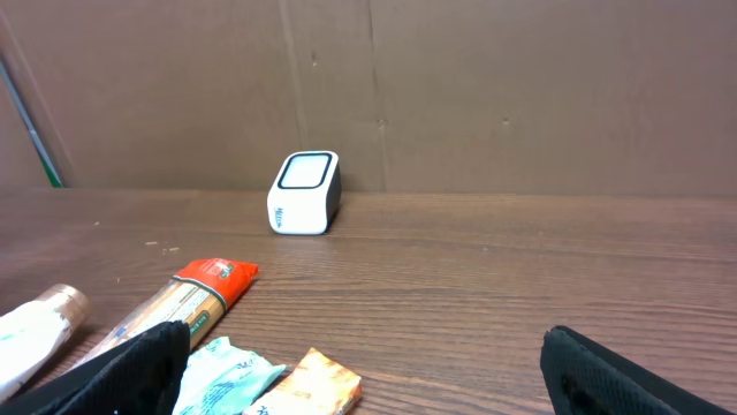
If the gripper closed right now aiming at the teal packet located at x=228, y=374, on which side of the teal packet located at x=228, y=374, from the camera's view, would the gripper close, left or right?
=> right
If this photo were mirrored horizontally, on which side of the gripper would the teal packet located at x=228, y=374 appear, left or right?
=> right
